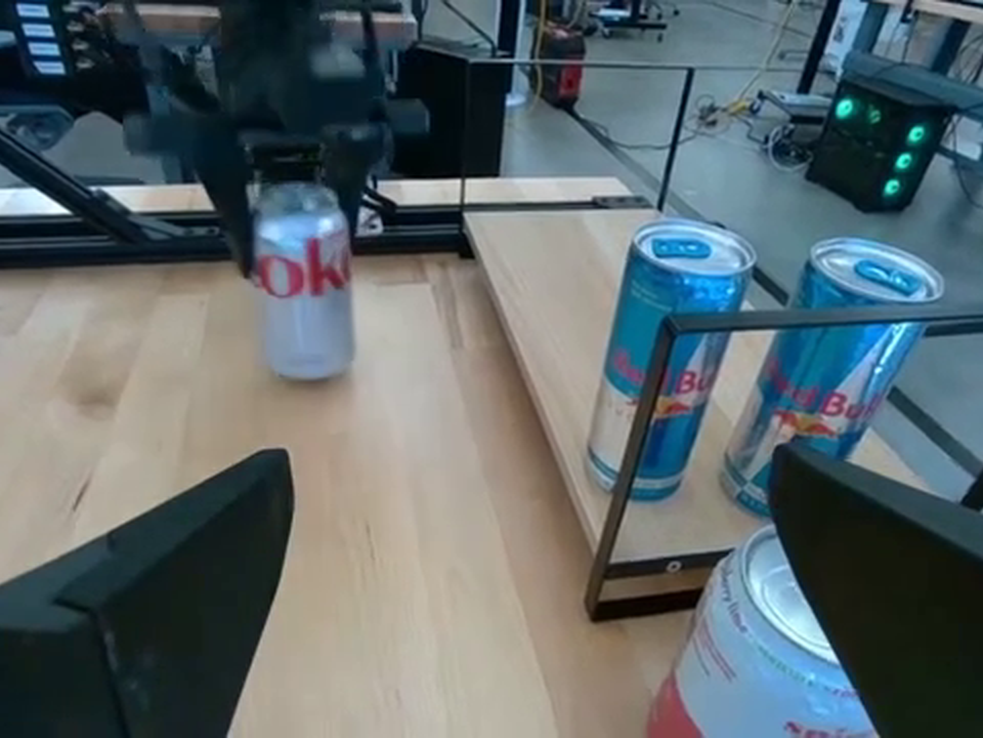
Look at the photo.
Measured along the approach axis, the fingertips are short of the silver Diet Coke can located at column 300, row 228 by 32 cm.
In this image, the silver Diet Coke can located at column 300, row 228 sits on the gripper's left.
